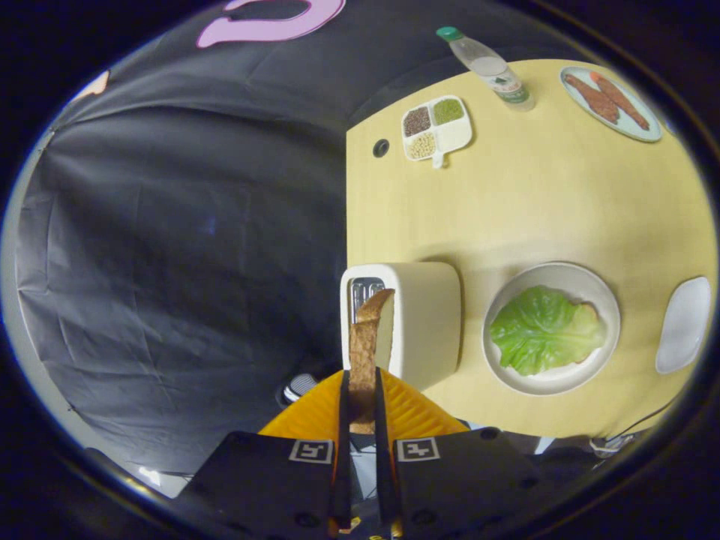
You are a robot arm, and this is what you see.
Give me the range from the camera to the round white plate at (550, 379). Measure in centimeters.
roughly 24.3 cm
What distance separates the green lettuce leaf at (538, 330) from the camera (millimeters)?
roughly 261 mm
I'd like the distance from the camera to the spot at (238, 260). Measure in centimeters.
roughly 69.2 cm
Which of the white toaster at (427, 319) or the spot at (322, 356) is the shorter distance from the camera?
the white toaster at (427, 319)
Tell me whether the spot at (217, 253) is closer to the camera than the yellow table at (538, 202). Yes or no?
no
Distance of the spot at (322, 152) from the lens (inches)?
roughly 29.9 in
